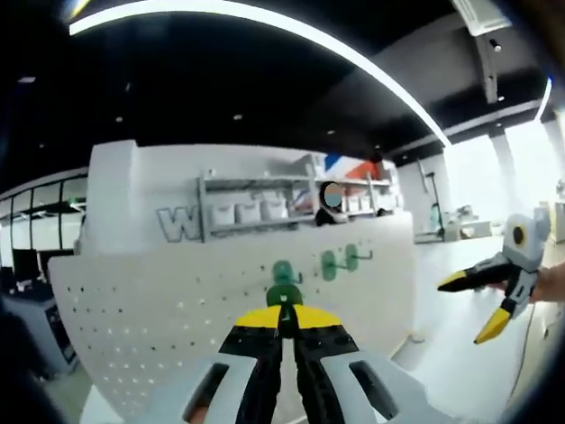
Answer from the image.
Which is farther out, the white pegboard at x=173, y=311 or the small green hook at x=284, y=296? The white pegboard
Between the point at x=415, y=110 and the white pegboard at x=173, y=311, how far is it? ~332 centimeters
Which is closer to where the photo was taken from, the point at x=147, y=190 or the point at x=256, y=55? The point at x=256, y=55
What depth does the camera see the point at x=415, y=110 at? ~208 centimeters
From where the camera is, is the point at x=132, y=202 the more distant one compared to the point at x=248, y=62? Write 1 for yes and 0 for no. 1
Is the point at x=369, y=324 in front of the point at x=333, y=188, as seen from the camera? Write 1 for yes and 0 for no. 1
